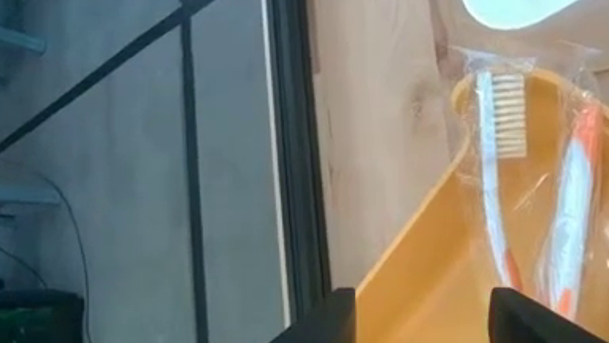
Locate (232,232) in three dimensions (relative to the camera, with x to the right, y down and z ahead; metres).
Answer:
(-0.240, 0.213, 1.810)

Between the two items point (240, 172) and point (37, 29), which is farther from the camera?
point (37, 29)

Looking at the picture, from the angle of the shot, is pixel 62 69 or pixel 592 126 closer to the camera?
pixel 592 126

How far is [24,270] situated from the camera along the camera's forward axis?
10.188ft

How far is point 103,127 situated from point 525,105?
8.704 ft

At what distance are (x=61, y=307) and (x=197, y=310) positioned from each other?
0.955m

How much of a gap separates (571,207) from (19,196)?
3.184m

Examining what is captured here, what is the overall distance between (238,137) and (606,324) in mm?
1691

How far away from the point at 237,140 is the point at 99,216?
105.5cm

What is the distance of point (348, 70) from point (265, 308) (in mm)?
1404

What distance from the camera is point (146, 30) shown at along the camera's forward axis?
2.426m

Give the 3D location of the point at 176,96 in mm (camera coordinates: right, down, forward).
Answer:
(-493, -292, 2176)

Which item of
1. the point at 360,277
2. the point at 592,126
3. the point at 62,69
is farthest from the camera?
the point at 62,69

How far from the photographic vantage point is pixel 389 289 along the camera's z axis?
246mm

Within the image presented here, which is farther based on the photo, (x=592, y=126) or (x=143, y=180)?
(x=143, y=180)

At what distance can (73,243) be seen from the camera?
8.897ft

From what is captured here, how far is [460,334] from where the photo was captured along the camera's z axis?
9.69 inches

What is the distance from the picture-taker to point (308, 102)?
0.353 metres

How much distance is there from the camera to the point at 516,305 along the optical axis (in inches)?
3.46

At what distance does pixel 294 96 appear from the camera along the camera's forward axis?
13.88 inches

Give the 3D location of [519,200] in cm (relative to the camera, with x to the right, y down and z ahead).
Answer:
(8.5, 1.1, 19.3)

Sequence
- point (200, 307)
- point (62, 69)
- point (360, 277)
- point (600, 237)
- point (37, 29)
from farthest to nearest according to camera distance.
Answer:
point (37, 29), point (62, 69), point (200, 307), point (360, 277), point (600, 237)

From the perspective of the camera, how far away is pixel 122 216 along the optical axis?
7.840ft
